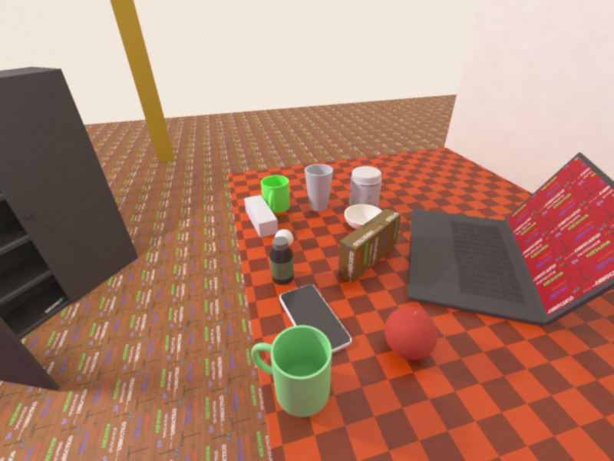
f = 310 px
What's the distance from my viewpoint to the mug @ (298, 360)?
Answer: 48.7 centimeters
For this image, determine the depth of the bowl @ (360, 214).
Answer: 84.5 centimeters
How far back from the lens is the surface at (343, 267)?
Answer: 64.4 centimeters
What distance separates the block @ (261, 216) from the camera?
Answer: 78.7 centimeters
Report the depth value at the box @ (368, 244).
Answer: 62.6 centimeters
